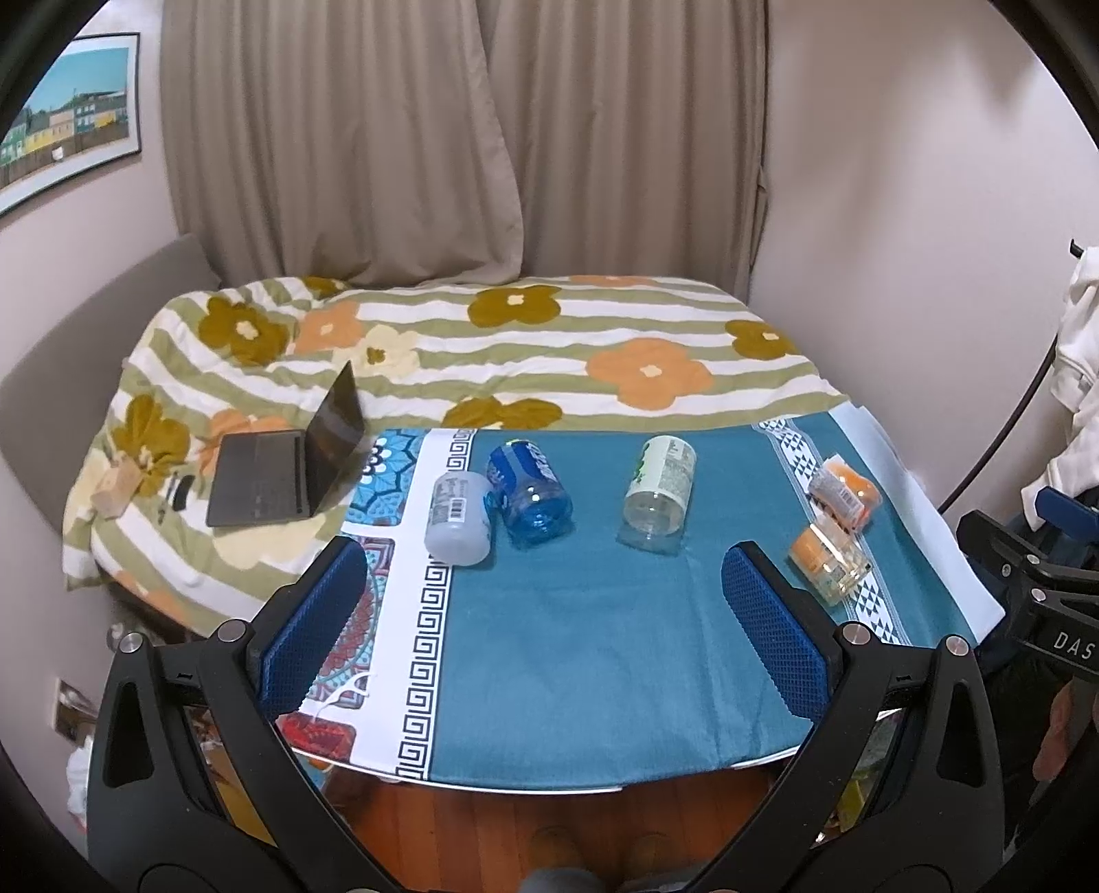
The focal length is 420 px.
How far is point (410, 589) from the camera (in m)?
0.363
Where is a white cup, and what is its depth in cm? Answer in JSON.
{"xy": [458, 516], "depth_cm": 36.2}
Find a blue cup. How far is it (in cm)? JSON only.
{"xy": [530, 494], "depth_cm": 38.4}
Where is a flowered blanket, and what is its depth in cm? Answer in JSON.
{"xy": [480, 343], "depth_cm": 106.8}
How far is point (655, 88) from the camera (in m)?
1.083
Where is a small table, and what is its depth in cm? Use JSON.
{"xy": [584, 652], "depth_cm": 32.0}
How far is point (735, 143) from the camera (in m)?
1.197
